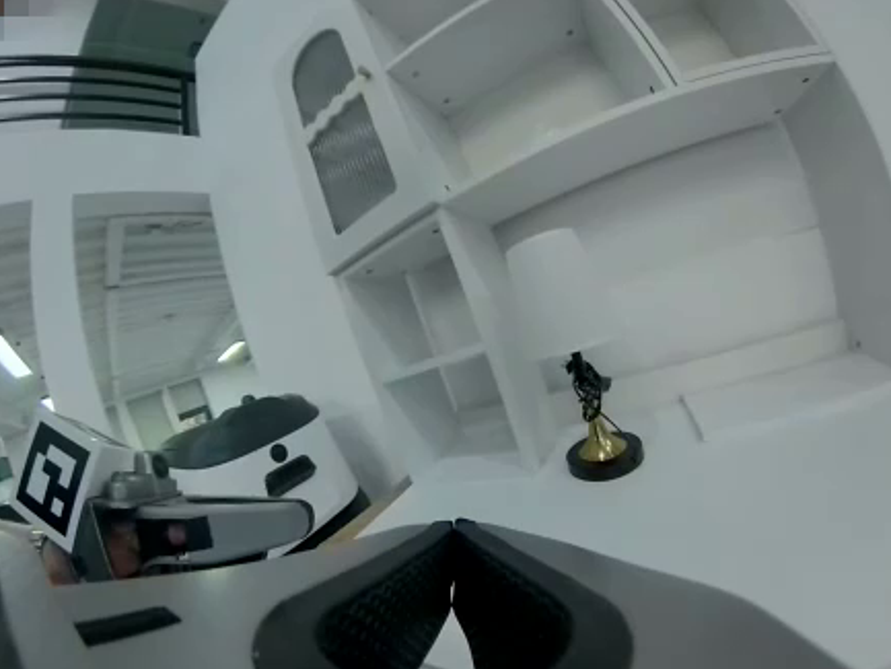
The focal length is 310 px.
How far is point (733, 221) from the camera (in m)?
0.469
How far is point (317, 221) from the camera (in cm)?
61.0
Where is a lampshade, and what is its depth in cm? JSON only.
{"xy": [564, 309], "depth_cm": 41.9}
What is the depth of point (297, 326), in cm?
121.1
